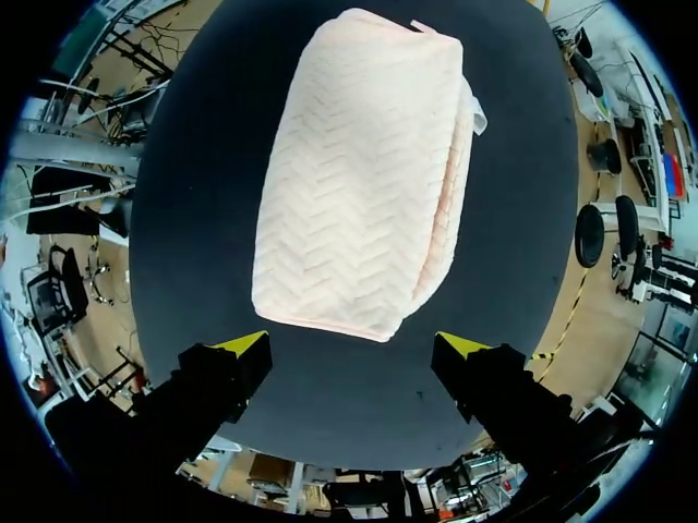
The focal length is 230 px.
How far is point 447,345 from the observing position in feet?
0.283

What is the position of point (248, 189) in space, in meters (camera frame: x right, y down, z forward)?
(-0.118, -0.078, 0.228)

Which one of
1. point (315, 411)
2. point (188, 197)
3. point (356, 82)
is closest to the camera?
point (356, 82)

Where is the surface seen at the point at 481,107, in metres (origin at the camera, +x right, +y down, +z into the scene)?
(0.160, -0.192, 0.210)

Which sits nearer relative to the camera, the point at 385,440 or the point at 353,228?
the point at 353,228

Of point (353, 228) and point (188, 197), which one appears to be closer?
point (353, 228)

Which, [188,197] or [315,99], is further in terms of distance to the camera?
[188,197]

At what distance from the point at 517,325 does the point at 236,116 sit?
0.463 metres

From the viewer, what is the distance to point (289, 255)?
0.643 ft

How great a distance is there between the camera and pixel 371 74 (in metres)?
0.170

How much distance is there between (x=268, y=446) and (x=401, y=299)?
378 millimetres

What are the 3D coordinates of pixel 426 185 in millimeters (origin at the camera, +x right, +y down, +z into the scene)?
(65, -66, 191)

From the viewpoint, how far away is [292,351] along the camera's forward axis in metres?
0.258

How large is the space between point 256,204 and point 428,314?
229mm

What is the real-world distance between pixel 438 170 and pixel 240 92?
0.259 m

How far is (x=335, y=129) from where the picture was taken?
18.2 cm

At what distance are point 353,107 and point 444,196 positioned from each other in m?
0.120

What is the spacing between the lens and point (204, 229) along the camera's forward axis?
23.4 cm

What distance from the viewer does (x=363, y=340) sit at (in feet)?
0.837

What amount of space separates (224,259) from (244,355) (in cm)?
20.1

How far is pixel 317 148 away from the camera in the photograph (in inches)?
7.30

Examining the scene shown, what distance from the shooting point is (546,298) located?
249 millimetres

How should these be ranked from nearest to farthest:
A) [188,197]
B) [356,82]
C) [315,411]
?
[356,82]
[188,197]
[315,411]
